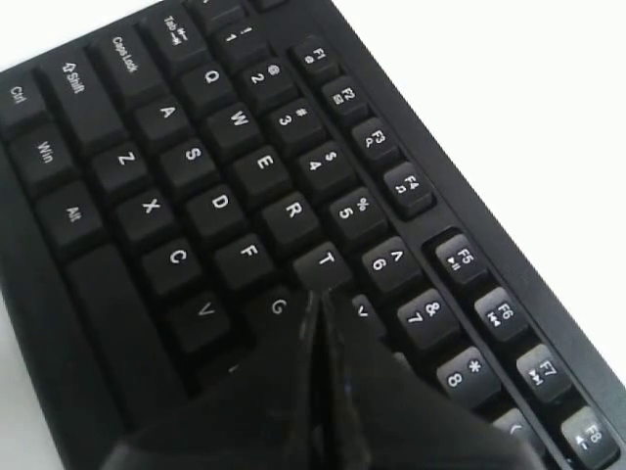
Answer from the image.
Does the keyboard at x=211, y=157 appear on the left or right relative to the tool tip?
The keyboard at x=211, y=157 is positioned to the gripper's left.
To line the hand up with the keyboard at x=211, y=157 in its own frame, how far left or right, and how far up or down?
In the end effector's frame, pointing the fingers straight at the keyboard at x=211, y=157 calls for a shift of 34 millimetres to the left and 37 millimetres up.
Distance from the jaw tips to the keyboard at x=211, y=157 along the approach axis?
Measured along the approach axis, the fingertips are short of the keyboard at x=211, y=157 by 53 millimetres.
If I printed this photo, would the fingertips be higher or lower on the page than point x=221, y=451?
In the photo, the fingertips appear higher than point x=221, y=451.
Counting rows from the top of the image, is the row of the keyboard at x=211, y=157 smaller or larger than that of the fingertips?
The row number is smaller for the keyboard at x=211, y=157.
